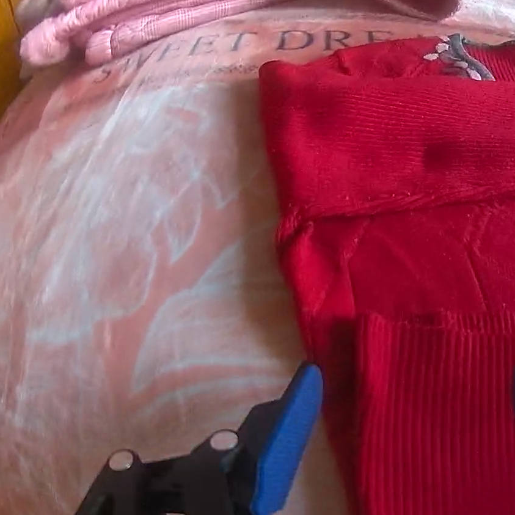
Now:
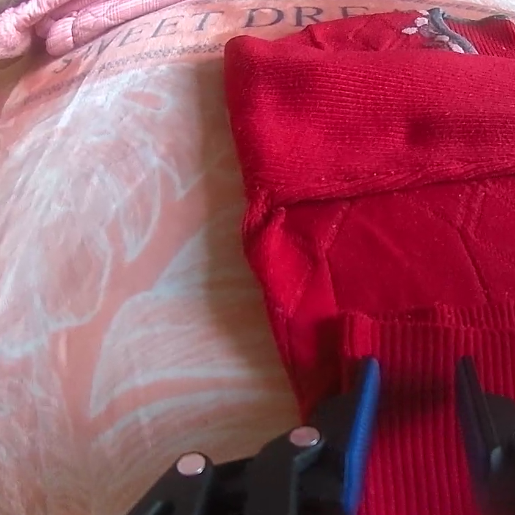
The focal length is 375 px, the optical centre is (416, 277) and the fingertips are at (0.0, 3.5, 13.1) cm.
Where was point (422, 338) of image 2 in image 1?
[427, 340]
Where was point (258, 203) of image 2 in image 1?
[290, 217]
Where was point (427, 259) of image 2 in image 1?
[435, 271]
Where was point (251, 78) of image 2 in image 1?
[284, 103]
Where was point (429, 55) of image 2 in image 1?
[448, 83]
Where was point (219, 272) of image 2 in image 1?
[254, 276]
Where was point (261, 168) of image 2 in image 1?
[293, 187]
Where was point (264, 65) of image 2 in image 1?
[296, 91]
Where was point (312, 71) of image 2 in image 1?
[340, 98]
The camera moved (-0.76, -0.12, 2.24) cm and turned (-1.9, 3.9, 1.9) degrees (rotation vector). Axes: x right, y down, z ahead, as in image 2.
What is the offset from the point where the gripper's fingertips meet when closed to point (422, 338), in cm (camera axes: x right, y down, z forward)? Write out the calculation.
In image 1: (427, 340)
Lens distortion: small
With the camera's turn undone = (427, 340) rotated by (1.9, -3.9, -1.9) degrees = (403, 327)
Shift in x = 403 - 422 = -19 px
Pixels from centre = 403 - 416 = -13 px
Depth = (focal length * move right - pixels from centre * move ahead) / shift = (375 * (-0.76) - (-13) * 2.24) / (-19) = (-285 - (-29.12)) / (-19) = -255.88 / (-19) = 13.5 cm
Right of the camera = (x - centre x) * depth / focal length = (422 - 416) * 13.5 / 375 = 0.2 cm
Down from the camera = (y - centre y) * depth / focal length = (338 - 277) * 13.5 / 375 = 2.2 cm
From the fingertips = (right, down, depth) - fingertips = (0.2, 2.2, 13.5) - (0.0, 3.5, 13.1) = (0.2, -1.3, 0.4) cm
Between the fingers? maybe
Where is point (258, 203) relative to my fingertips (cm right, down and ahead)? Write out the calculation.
In image 1: (290, 217)
Lens distortion: too large to triangulate
Depth ~ 14.2 cm
Right of the camera ~ -6.5 cm
Down from the camera ~ -3.1 cm
From the fingertips = (right, down, depth) - fingertips = (-6.5, -3.1, 14.2) - (0.0, 3.5, 13.1) = (-6.5, -6.6, 1.1) cm
Between the fingers? no
